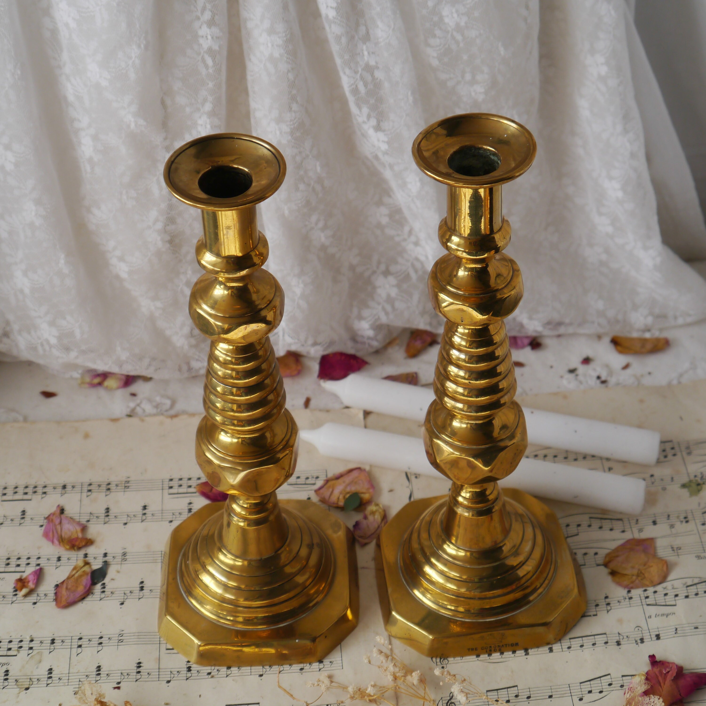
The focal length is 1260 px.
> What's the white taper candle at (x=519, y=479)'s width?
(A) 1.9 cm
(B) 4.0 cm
A
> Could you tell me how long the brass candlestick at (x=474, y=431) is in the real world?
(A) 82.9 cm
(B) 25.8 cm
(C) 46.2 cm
B
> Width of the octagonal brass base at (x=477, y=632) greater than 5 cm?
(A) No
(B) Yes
B
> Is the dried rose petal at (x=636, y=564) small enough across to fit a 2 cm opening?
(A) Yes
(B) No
B
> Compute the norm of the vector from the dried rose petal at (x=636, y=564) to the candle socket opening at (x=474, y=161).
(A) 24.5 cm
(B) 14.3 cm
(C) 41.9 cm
A
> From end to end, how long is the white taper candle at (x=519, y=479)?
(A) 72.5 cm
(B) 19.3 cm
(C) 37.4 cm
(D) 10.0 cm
B
